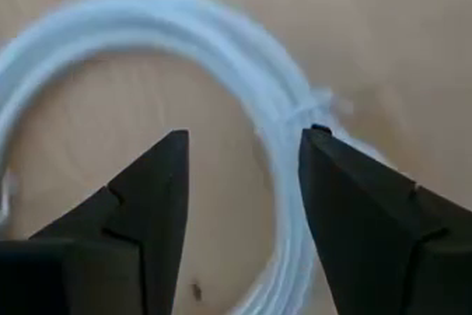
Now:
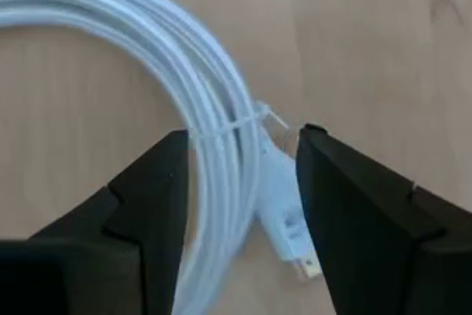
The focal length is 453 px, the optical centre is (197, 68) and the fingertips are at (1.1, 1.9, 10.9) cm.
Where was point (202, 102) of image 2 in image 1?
[261, 94]
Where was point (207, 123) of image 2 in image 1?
[269, 115]
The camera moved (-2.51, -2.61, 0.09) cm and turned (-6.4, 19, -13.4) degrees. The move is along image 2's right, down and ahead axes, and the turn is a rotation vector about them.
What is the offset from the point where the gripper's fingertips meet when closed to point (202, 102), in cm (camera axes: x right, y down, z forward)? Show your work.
Match in image 1: (261, 94)
Lens distortion: small
Corrected for the turn = (261, 94) rotated by (6.4, -19, 13.4) degrees = (109, 40)
Disparity in x = 109 - 202 = -93 px
Pixels from centre = 109 - 197 = -88 px
Depth = (focal length * move right - pixels from centre * move ahead) / disparity = (453 * (-2.51) - (-88) * 0.09) / (-93) = (-1137.03 - (-7.92)) / (-93) = -1129.11 / (-93) = 12.1 cm
Right of the camera = (x - centre x) * depth / focal length = (202 - 197) * 12.1 / 453 = 0.1 cm
Down from the camera = (y - centre y) * depth / focal length = (102 - 68) * 12.1 / 453 = 0.9 cm
Offset = (right, down, depth) - fingertips = (0.1, 0.9, 12.1) - (1.1, 1.9, 10.9) = (-1.0, -1.0, 1.2) cm
Between the fingers? no
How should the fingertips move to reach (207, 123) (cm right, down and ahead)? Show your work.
Match in image 1: (269, 115)
Lens distortion: small
Corrected for the turn = (269, 115) rotated by (6.4, -19, 13.4) degrees = (112, 62)
Disparity in x = 112 - 207 = -95 px
Pixels from centre = 112 - 197 = -85 px
Depth = (focal length * move right - pixels from centre * move ahead) / disparity = (453 * (-2.51) - (-85) * 0.09) / (-95) = (-1137.03 - (-7.65)) / (-95) = -1129.38 / (-95) = 11.9 cm
Right of the camera = (x - centre x) * depth / focal length = (207 - 197) * 11.9 / 453 = 0.3 cm
Down from the camera = (y - centre y) * depth / focal length = (123 - 68) * 11.9 / 453 = 1.4 cm
Offset = (right, down, depth) - fingertips = (0.3, 1.4, 11.9) - (1.1, 1.9, 10.9) = (-0.8, -0.5, 1.0) cm
Between the fingers? maybe
